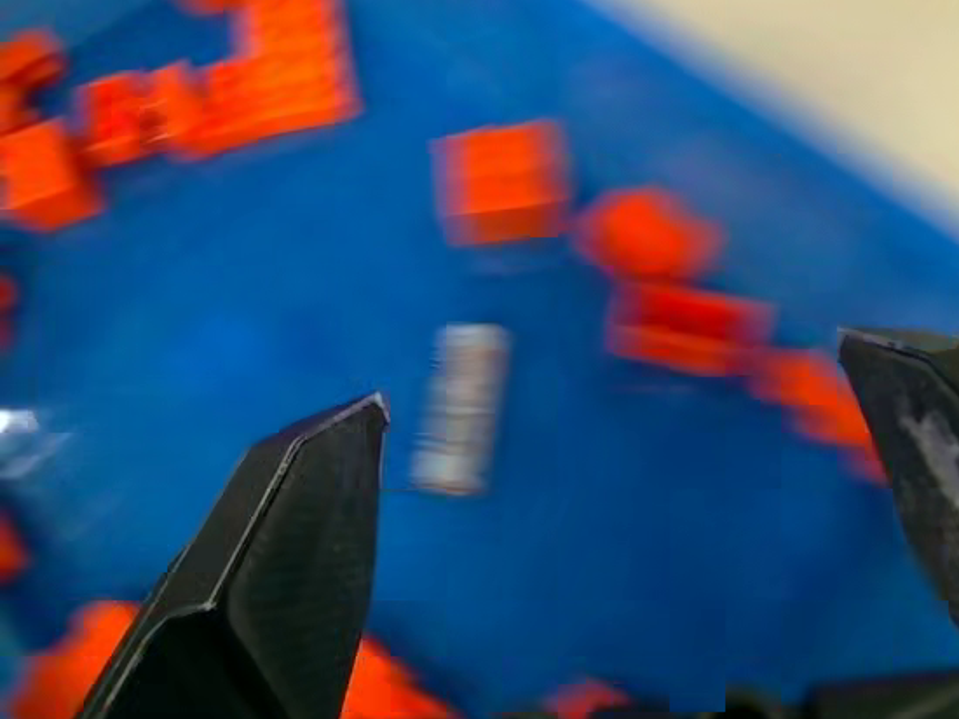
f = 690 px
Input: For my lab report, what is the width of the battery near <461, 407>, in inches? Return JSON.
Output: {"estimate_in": 0.8}
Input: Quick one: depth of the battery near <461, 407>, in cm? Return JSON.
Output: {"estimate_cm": 18.2}
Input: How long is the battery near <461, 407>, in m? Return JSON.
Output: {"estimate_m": 0.048}
